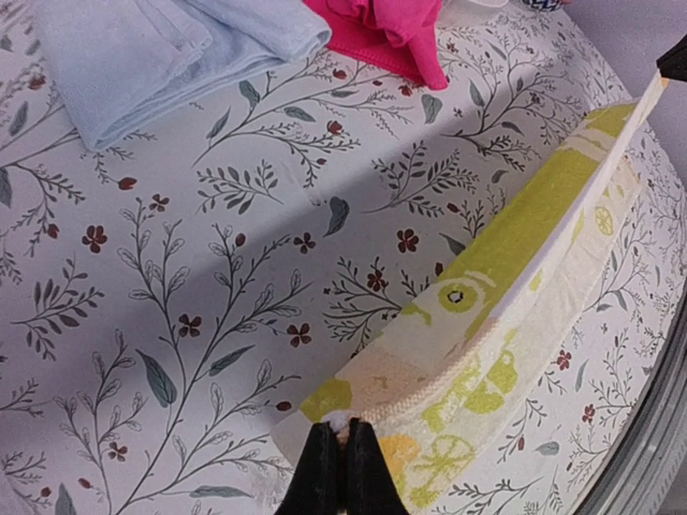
### Camera distance of pixel x=283, y=277?
I'd estimate 8.3in.

### Check: pixel x=352, y=335 nearer than 13in to camera?
yes

### What depth would a depth sensor at the camera report for pixel x=201, y=185?
8.3in, roughly.

### Pixel x=375, y=226 is how far from pixel x=201, y=185?
Just about 4.4in.

### dist pixel x=292, y=84 to pixel x=352, y=335?
Straight line: 7.1in.

